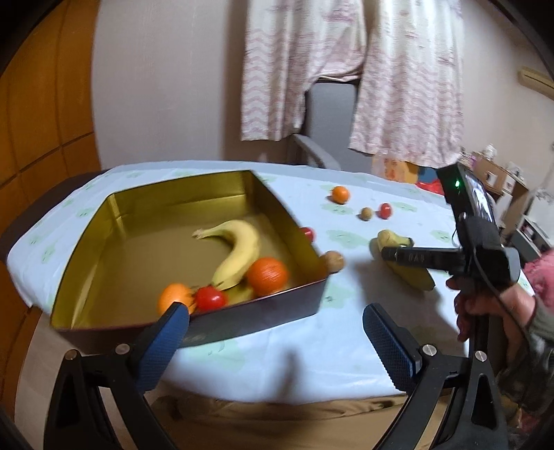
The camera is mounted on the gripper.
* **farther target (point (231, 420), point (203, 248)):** point (203, 248)
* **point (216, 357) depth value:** 161 mm
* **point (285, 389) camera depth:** 148 mm
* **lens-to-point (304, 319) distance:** 199 mm
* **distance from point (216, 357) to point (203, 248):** 153 mm
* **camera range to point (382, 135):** 978 mm
